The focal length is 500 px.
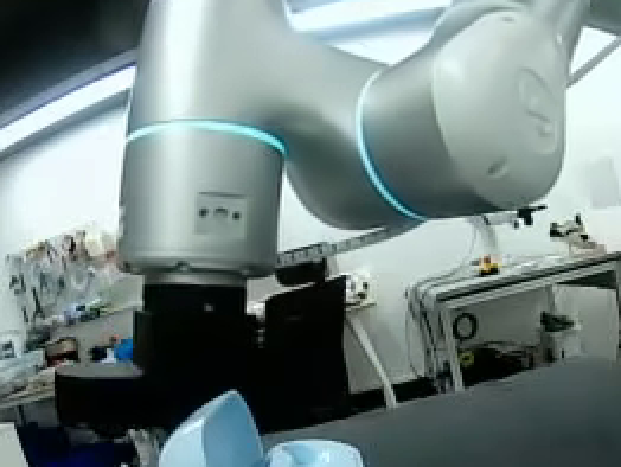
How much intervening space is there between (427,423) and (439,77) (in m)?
0.447

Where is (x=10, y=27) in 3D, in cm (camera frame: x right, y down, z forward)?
(-211.6, -161.1, 294.2)

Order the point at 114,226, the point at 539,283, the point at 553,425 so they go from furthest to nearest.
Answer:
the point at 114,226
the point at 539,283
the point at 553,425

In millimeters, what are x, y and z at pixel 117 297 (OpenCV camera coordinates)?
(-1310, 394, 3205)

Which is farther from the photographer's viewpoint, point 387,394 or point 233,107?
point 387,394

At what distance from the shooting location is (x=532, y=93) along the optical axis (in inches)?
9.09

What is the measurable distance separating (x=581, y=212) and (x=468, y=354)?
1181 mm

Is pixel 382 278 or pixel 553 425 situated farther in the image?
pixel 382 278

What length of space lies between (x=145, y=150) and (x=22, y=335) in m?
3.737

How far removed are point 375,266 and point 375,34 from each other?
1.584 meters

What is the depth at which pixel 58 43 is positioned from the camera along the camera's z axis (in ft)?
9.602

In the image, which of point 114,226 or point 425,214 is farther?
point 114,226

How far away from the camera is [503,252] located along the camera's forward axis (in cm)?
275.4

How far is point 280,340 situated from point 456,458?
1.592 m

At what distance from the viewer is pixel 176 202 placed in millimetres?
251

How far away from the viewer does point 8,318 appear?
3.327 m

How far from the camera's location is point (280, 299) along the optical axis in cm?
201.2

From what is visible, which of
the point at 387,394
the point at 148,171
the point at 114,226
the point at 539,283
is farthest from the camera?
the point at 114,226

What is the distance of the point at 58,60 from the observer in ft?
9.589

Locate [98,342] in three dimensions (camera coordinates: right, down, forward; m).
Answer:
(-1.484, 0.708, 3.211)

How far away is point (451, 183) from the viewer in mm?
238

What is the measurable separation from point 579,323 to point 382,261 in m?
1.311

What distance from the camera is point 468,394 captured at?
61.4 cm
